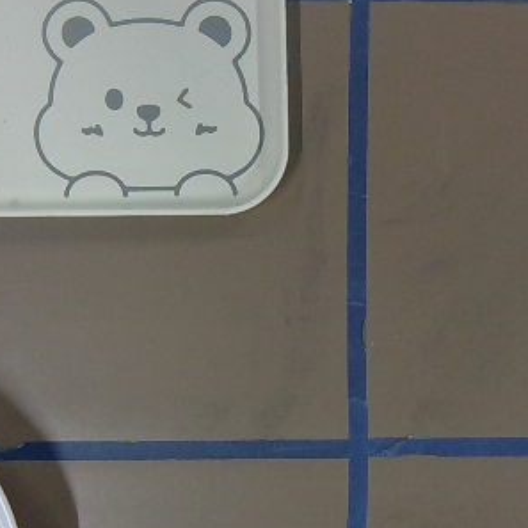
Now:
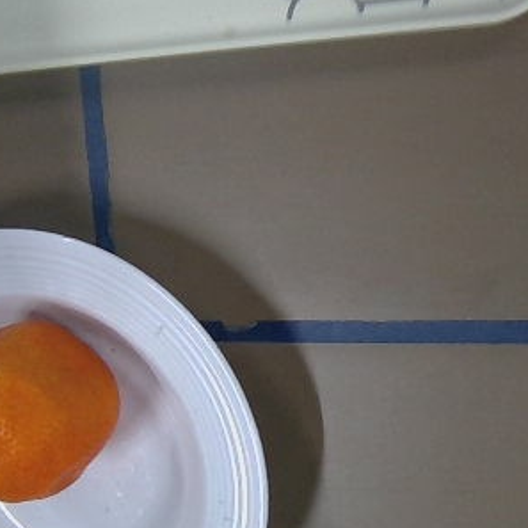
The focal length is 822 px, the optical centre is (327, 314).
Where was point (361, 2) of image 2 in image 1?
[126, 189]
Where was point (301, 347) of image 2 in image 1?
[63, 464]
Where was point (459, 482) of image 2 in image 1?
out of view
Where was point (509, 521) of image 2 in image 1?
out of view
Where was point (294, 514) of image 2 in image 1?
out of view
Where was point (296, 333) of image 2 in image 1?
[59, 452]
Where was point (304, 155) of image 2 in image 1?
[73, 304]
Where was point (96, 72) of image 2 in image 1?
out of view
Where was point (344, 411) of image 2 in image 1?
[98, 519]
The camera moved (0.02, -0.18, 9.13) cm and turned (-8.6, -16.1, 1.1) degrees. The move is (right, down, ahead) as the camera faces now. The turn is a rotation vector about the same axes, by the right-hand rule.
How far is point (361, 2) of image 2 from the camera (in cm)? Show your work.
Match in image 1: (126, 189)
Lens distortion: small
Without the rotation = (126, 189) rotated by (8.6, 16.1, -1.1) degrees = (355, 65)
Parallax in y = 65 − 2 = 63 px
Pixels from centre = 65 − 314 = -249 px
Depth = (focal length × move down − pixels from centre × move ahead) / parallax = (822 × (-0.18) − (-249) × 9.13) / 63 = (-147.96 − (-2273.37)) / 63 = 2125.41 / 63 = 33.7 cm
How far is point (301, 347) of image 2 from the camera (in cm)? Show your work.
Match in image 1: (63, 464)
Lens distortion: small
Without the rotation = (63, 464) rotated by (8.6, 16.1, -1.1) degrees = (307, 337)
Parallax in y = 337 − 347 = -10 px
Pixels from centre = 337 − 314 = 23 px
Depth = (focal length × move down − pixels from centre × move ahead) / parallax = (822 × (-0.18) − 23 × 9.13) / (-10) = (-147.96 − 209.99) / (-10) = -357.95 / (-10) = 35.8 cm
